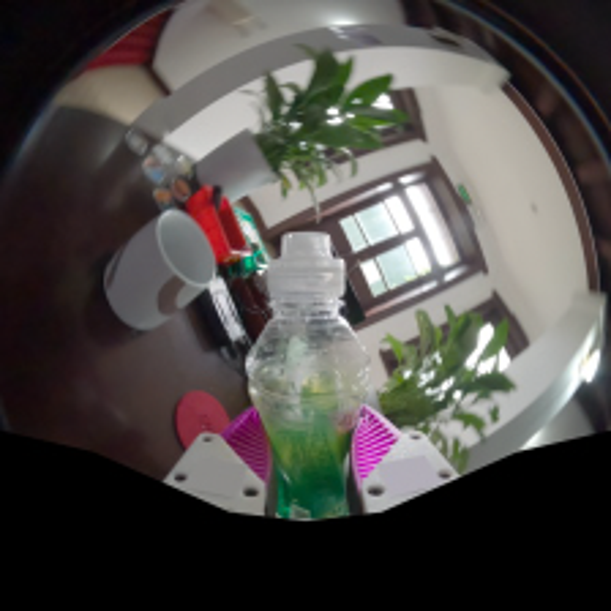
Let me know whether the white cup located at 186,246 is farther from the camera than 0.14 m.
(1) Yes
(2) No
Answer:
1
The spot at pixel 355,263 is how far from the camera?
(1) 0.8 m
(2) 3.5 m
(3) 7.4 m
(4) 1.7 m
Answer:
2
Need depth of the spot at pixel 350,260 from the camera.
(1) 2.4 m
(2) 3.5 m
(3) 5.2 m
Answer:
2
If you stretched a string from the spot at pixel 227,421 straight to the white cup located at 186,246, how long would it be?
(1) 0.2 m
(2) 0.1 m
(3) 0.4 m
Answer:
1
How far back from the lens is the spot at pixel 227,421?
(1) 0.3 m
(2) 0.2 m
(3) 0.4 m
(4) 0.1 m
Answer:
1
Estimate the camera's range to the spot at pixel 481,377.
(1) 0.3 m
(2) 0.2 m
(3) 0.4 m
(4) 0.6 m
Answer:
3
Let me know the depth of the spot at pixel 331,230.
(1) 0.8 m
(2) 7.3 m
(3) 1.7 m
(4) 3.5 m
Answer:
4
